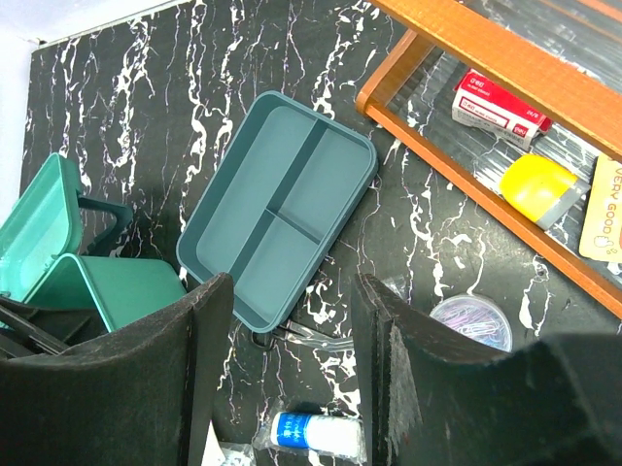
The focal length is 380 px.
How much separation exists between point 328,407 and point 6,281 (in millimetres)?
464

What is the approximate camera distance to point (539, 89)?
17.1 centimetres

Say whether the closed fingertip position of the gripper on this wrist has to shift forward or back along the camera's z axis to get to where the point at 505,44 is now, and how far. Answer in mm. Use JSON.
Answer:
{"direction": "forward", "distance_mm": 30}

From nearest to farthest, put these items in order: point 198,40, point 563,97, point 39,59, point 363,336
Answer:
point 363,336, point 563,97, point 198,40, point 39,59

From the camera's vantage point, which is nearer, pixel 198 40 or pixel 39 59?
pixel 198 40

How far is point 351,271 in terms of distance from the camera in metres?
0.373

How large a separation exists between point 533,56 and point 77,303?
0.486 meters

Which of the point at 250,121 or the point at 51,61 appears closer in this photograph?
the point at 250,121

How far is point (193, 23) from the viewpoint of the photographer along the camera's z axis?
1.609 feet

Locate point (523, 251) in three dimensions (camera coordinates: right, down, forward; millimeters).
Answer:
(172, 12, 309)

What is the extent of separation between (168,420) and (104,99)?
0.606 m

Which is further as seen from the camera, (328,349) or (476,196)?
(328,349)

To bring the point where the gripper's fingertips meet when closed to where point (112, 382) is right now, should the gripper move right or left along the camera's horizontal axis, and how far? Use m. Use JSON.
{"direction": "left", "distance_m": 0.021}

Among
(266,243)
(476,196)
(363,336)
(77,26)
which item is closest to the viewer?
(363,336)

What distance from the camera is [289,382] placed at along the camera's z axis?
39.5cm

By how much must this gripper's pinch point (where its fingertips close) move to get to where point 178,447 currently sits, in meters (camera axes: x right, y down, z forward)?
(-0.022, 0.030, -0.065)

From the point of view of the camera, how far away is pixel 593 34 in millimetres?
291

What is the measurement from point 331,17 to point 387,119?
0.151m

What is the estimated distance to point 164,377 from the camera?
7.6cm

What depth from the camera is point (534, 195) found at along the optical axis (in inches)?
11.22

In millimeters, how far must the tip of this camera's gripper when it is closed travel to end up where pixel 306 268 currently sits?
209

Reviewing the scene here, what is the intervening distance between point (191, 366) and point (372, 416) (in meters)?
0.049

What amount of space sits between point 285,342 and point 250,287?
0.069 metres

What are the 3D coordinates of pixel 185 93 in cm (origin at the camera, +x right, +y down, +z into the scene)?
(-16.2, -18.4, 48.8)

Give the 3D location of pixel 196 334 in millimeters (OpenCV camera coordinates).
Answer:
(-29, 25, 98)

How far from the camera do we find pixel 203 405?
10.5 centimetres

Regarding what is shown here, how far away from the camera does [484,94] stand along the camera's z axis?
29.3cm
